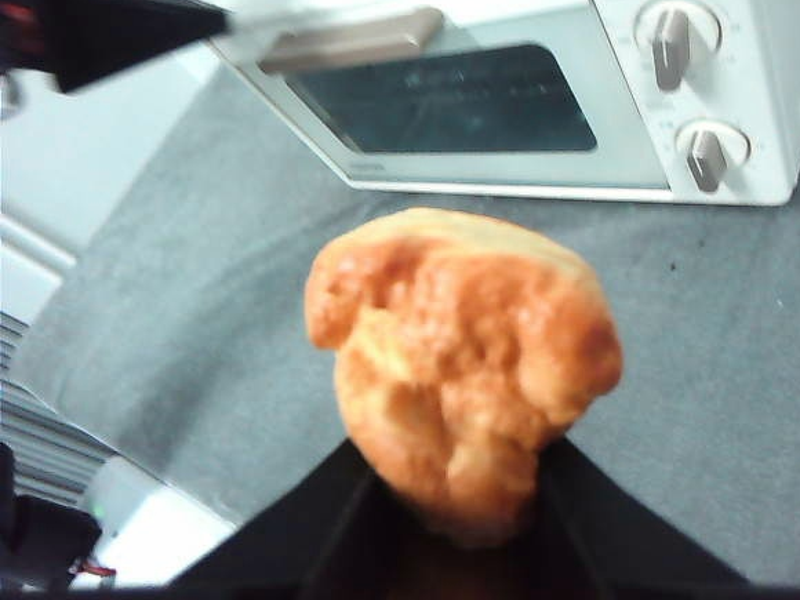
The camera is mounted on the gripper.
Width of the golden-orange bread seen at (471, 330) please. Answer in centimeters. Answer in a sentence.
It measures about 4.4 cm.
